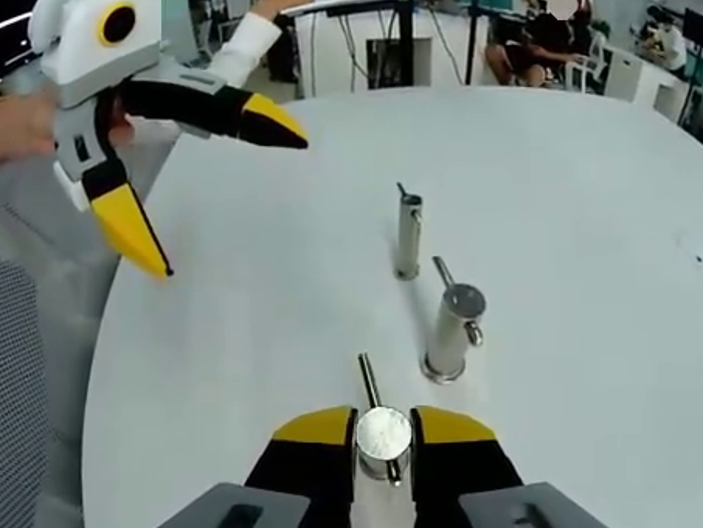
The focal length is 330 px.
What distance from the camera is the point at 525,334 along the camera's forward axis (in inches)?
7.42

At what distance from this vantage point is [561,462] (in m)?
0.130

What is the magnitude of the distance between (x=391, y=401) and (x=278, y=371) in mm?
69

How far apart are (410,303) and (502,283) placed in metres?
0.070

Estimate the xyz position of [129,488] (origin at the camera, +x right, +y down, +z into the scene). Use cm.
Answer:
(-13.8, 13.6, 13.1)

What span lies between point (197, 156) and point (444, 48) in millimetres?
1921

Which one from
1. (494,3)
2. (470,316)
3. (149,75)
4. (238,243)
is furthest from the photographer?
(494,3)

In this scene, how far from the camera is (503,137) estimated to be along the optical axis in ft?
1.224

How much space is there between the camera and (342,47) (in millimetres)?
1665

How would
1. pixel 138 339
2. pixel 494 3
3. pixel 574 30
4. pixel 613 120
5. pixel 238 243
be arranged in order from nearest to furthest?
pixel 138 339
pixel 238 243
pixel 613 120
pixel 494 3
pixel 574 30

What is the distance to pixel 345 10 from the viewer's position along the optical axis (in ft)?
1.791

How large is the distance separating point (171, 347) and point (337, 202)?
185 mm

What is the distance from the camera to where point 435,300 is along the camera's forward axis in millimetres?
214

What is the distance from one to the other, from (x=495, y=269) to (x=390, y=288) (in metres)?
0.081

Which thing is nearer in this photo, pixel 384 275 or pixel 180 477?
pixel 180 477

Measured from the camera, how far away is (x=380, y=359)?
0.619 ft

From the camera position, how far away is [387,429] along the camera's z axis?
99 mm

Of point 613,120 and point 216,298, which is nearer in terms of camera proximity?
point 216,298

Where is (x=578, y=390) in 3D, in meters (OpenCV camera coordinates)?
(0.138, 0.078, 0.156)

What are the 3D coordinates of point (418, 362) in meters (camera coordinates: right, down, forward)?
(0.039, 0.058, 0.185)

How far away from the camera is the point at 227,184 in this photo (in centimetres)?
33.6

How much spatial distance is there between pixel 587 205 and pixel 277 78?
142.62 inches

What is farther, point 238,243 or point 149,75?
point 238,243
